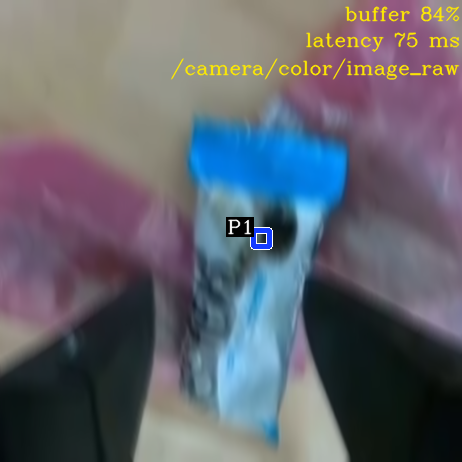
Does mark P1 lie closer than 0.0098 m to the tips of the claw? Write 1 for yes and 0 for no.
0
